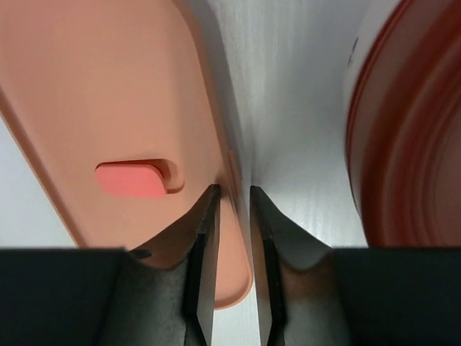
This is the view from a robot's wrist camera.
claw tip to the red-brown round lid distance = 9.8 cm
